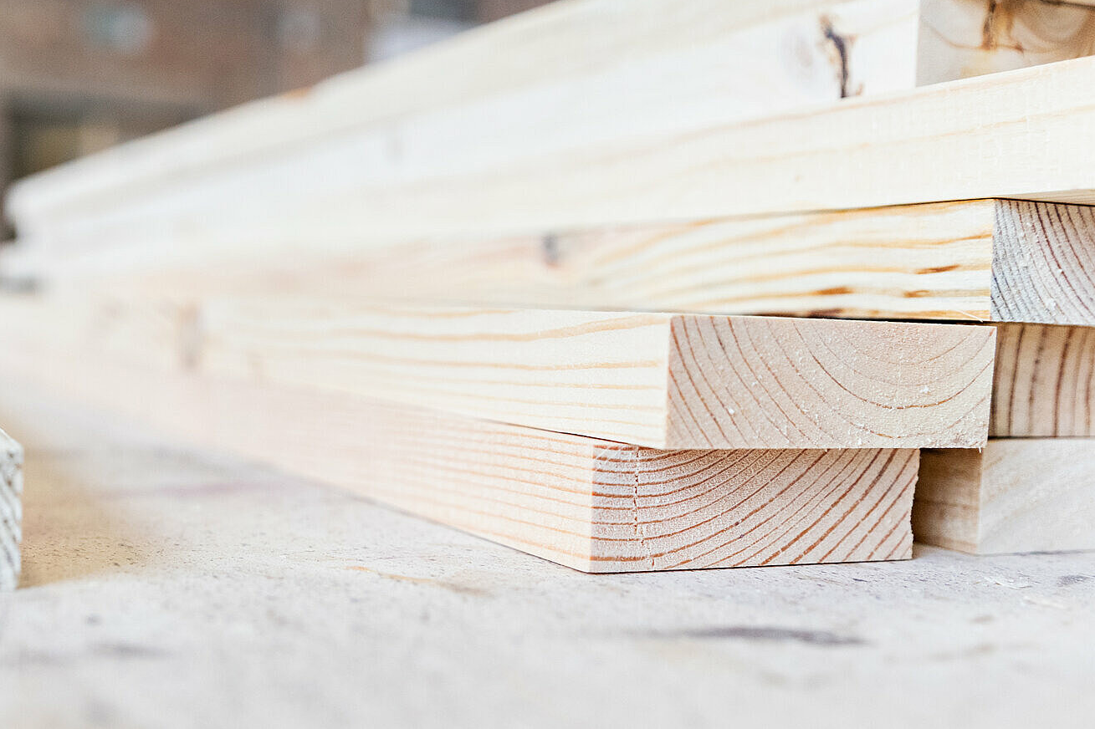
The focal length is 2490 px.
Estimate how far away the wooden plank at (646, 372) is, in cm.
76.5
